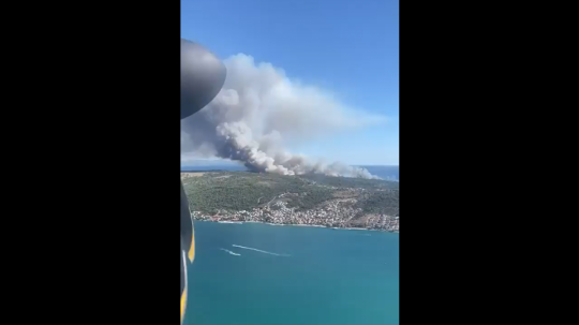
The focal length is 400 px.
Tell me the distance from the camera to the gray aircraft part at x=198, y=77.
3.07 metres

